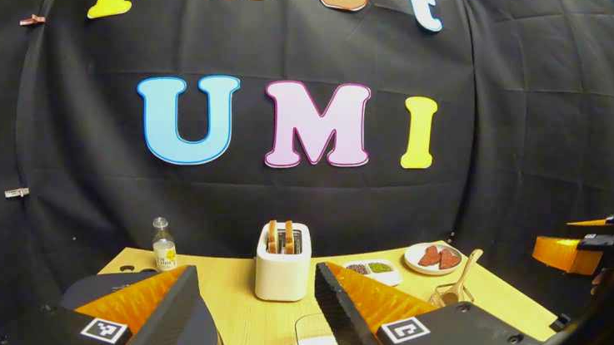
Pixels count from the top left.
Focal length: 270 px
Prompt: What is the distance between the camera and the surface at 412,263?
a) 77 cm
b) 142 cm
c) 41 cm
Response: a

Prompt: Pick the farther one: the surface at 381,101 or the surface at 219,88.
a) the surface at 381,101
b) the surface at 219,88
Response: a

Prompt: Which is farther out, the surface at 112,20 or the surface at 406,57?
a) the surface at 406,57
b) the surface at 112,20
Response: a

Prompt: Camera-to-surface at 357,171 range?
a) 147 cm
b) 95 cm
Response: b

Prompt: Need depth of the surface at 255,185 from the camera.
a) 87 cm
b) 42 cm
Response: a

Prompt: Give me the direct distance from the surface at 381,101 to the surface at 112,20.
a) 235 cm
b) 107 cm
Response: b

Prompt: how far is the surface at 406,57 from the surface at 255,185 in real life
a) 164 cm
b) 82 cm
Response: b

